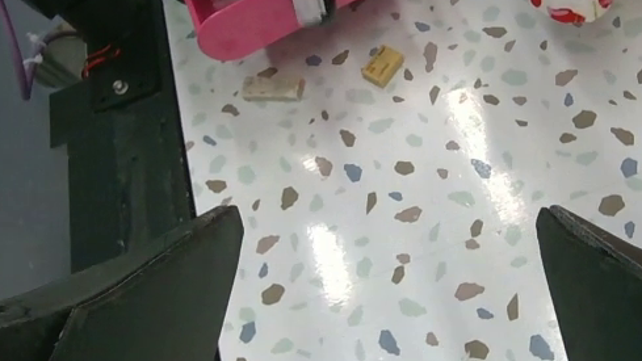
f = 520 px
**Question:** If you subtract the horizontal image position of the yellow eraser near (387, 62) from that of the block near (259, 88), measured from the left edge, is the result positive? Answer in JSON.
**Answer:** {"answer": "no"}

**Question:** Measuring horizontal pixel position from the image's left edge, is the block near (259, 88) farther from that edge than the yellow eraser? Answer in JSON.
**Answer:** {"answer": "no"}

